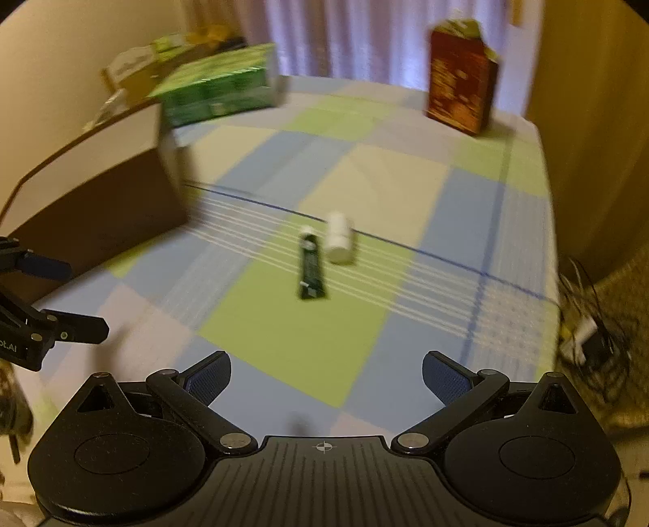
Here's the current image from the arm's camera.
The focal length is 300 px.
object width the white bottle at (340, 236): 3 cm
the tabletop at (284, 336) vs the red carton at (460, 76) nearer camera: the tabletop
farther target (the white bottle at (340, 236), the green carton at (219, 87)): the green carton
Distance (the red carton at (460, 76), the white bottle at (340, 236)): 34 cm
